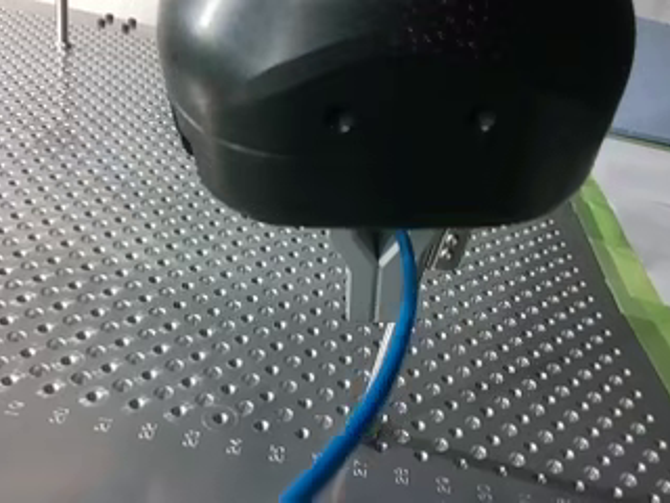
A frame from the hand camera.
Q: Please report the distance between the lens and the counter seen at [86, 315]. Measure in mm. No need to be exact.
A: 346 mm
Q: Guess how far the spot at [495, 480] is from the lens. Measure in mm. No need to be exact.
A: 306 mm
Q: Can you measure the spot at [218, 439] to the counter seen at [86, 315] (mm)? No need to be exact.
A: 110 mm
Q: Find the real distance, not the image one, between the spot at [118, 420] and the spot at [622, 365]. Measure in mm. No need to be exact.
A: 309 mm
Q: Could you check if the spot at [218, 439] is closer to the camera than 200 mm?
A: no
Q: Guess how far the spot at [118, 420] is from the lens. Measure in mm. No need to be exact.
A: 290 mm
